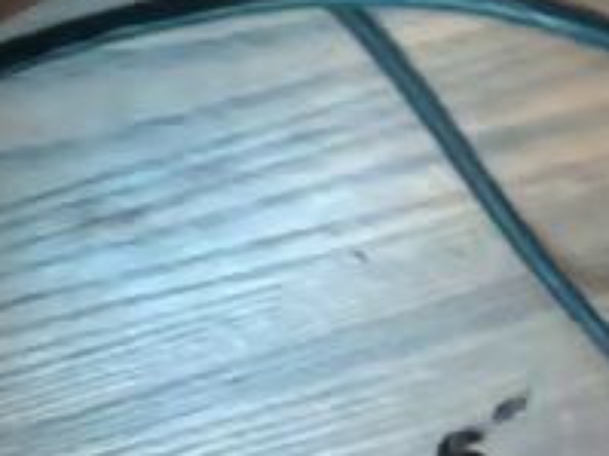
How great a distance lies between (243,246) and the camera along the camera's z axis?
0.589ft

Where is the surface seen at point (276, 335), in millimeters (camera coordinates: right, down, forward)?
(-6, 20, 194)

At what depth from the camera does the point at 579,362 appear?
0.719ft

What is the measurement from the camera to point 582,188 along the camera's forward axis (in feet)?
0.629

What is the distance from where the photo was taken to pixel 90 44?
0.149 metres

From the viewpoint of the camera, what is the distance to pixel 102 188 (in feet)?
0.541

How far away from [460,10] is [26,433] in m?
0.113

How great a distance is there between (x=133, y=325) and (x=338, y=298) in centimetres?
3.9

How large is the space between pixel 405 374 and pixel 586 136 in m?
0.059

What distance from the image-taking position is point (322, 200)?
0.178m

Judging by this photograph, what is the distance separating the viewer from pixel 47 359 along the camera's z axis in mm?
183

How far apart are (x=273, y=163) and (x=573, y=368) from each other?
87mm

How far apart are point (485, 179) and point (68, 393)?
87mm

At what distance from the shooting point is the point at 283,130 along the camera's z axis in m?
0.168

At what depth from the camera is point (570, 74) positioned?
176mm

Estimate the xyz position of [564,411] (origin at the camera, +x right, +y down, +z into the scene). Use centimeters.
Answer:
(5.4, 3.8, 22.7)

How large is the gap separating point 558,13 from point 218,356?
8.7 centimetres

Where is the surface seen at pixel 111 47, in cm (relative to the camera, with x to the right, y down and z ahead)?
(-3.0, -2.8, 15.1)
